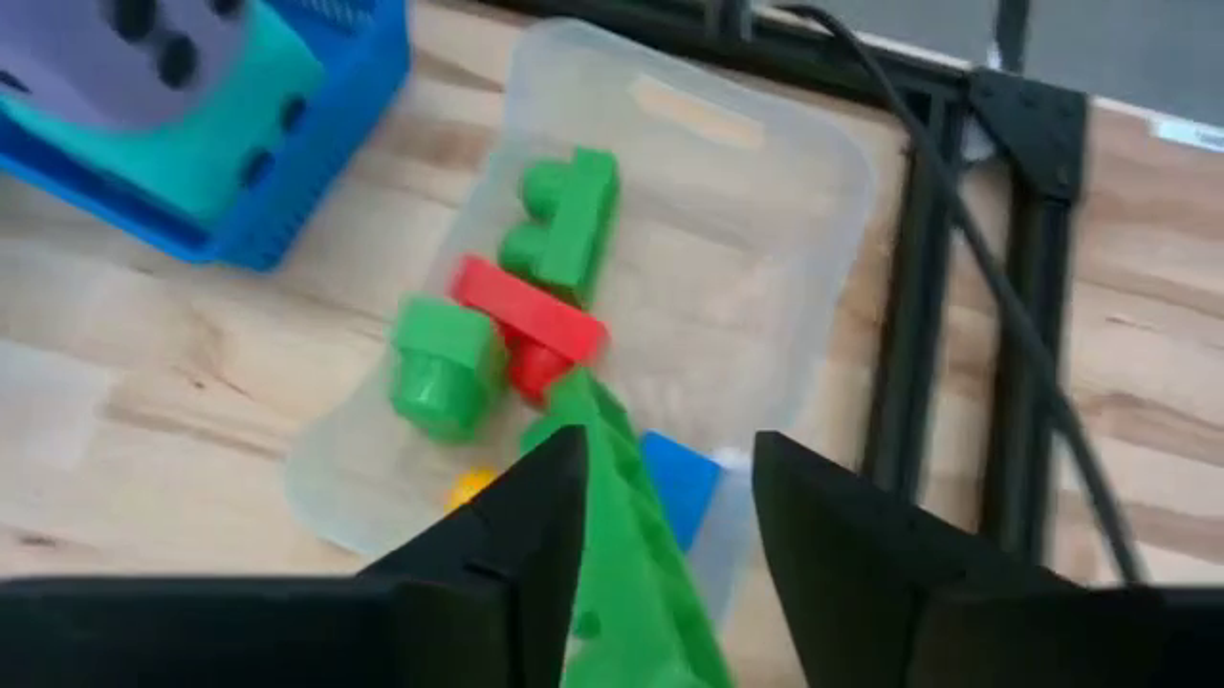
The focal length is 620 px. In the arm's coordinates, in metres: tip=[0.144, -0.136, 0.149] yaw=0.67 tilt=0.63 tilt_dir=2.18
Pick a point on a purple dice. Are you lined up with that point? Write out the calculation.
Purple dice: pixel (111, 64)
Spot straight below the gripper: (635, 481)
Offset right in the image ~ -0.150 m
Offset up in the image ~ 0.111 m
Image right, in the arm's axes = (cos(yaw), sin(yaw)) = (cos(0.67), sin(0.67)) = (0.784, 0.621)
Image up, in the arm's axes = (-sin(yaw), cos(yaw)) = (-0.621, 0.784)
Move = offset right * image right + offset up * image up = -0.150 * (0.784, 0.621) + 0.111 * (-0.621, 0.784) = (-0.187, -0.006) m
Target = tip + move = (0.144, -0.136) + (-0.187, -0.006) = (-0.043, -0.142) m
Length of the move = sqrt((-0.187)**2 + (-0.006)**2) = 0.187 m
Lined up (within 0.02 m)? 0.187 >= 0.02, so no
